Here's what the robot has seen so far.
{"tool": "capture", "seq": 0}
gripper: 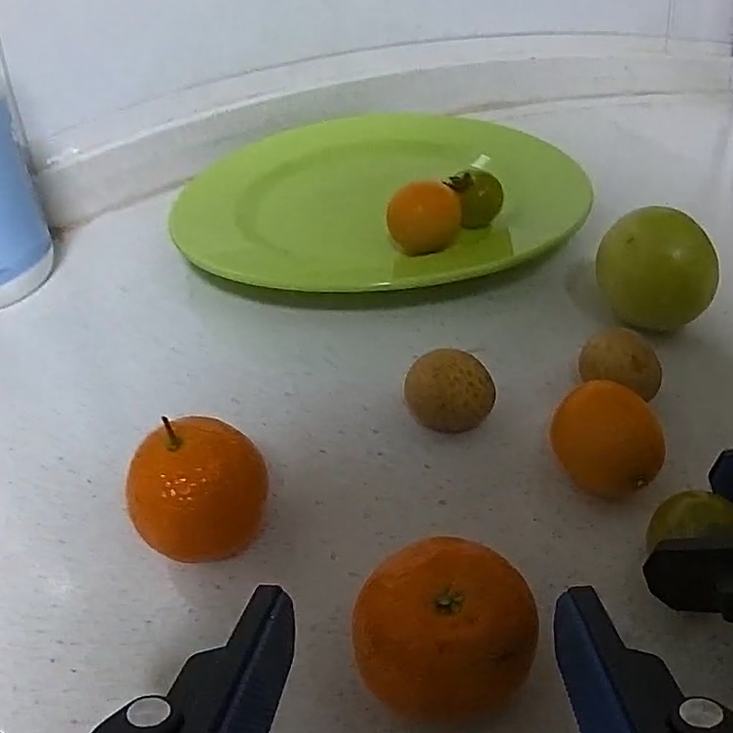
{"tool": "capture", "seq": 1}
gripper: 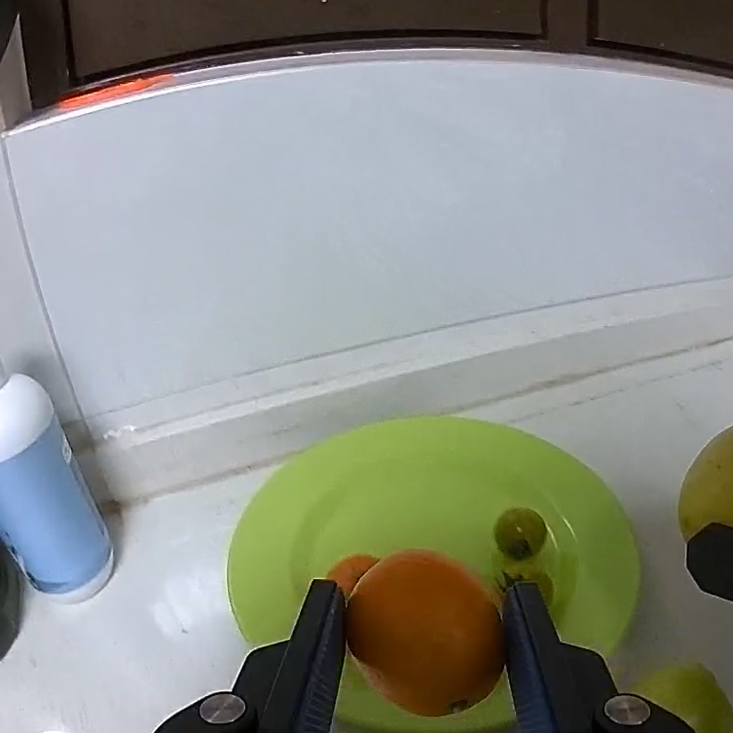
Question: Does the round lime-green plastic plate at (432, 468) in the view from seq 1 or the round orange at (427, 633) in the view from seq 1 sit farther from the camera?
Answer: the round lime-green plastic plate

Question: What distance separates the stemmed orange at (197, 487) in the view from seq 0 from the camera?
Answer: 143 mm

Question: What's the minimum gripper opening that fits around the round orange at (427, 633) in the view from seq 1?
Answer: 29 mm

